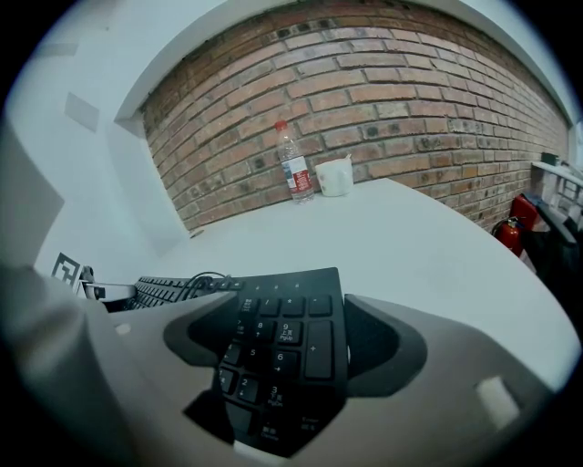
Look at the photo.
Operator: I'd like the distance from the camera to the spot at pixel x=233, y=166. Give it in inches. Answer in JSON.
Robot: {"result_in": 17}
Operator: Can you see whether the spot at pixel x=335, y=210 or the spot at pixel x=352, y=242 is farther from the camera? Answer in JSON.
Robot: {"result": "spot at pixel x=335, y=210"}
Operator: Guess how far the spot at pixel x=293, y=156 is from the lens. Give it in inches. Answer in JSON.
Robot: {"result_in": 13}
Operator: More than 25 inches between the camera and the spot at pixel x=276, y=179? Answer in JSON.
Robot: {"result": false}
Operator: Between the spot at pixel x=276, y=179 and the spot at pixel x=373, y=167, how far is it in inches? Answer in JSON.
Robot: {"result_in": 12}
